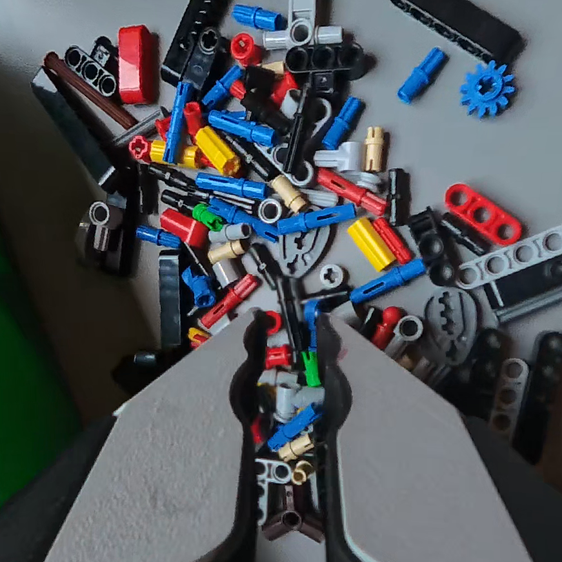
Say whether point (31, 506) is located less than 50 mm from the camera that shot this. No
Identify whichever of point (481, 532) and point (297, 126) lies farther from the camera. point (297, 126)
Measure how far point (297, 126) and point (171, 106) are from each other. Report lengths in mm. 51
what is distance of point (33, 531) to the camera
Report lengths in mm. 69
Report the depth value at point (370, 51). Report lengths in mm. 167
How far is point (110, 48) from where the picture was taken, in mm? 187
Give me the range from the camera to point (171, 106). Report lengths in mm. 186
